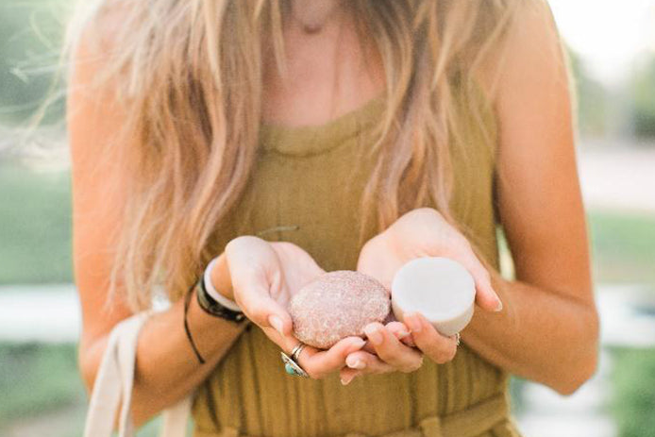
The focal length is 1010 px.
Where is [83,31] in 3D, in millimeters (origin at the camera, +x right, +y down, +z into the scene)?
(-385, -295, 1599)

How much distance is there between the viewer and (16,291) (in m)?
7.25

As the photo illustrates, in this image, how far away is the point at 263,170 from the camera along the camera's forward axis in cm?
151

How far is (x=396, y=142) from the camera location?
1.51m

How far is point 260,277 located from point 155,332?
0.31 m

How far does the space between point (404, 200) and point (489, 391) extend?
1.06ft

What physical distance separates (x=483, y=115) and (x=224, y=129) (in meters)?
0.39

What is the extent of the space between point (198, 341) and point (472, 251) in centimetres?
45

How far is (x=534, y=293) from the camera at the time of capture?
1547 mm

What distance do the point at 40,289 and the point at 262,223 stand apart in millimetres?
6140

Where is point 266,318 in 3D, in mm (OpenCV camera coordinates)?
(-74, 122, 1240)

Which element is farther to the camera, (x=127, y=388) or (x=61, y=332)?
(x=61, y=332)

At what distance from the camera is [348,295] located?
4.49ft

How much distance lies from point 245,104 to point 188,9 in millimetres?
187

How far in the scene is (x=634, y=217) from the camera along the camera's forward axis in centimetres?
965

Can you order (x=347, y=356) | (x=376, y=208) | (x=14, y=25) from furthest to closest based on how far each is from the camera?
1. (x=14, y=25)
2. (x=376, y=208)
3. (x=347, y=356)

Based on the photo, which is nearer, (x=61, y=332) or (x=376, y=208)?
(x=376, y=208)

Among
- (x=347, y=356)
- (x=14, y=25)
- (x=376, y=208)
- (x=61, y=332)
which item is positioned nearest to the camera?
(x=347, y=356)

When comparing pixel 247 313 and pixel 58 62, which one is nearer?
pixel 247 313

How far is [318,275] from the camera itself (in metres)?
1.46

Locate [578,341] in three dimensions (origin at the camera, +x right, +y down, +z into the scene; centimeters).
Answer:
(39, 19, 158)

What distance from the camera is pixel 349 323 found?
53.4 inches

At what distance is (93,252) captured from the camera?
1.60m
